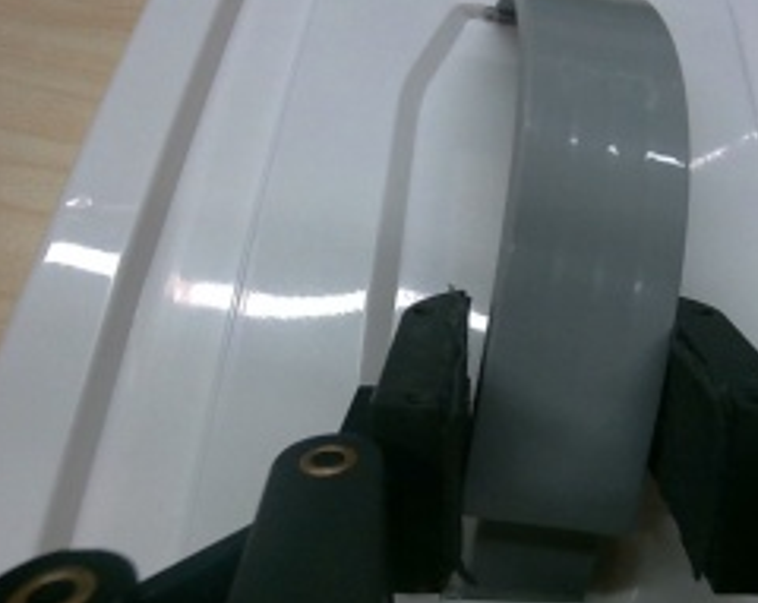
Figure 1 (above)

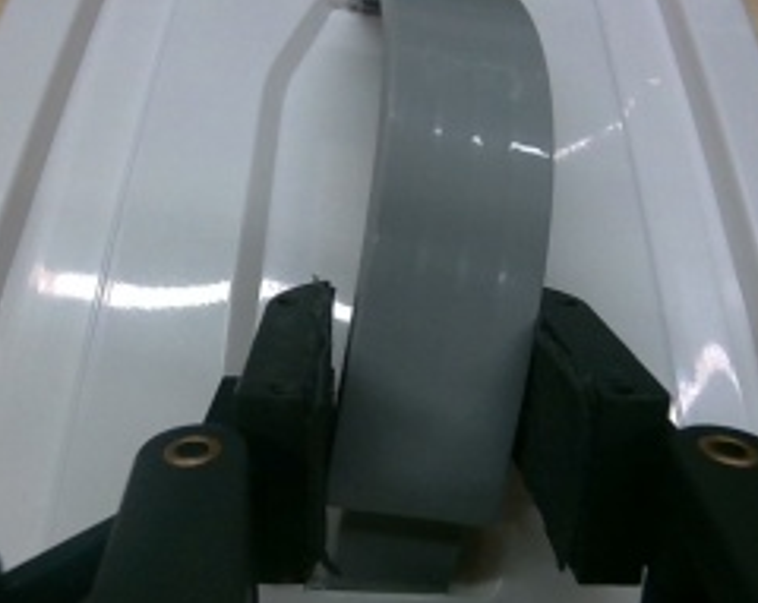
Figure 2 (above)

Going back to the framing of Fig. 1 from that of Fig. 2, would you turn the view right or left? left
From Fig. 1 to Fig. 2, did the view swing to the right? yes
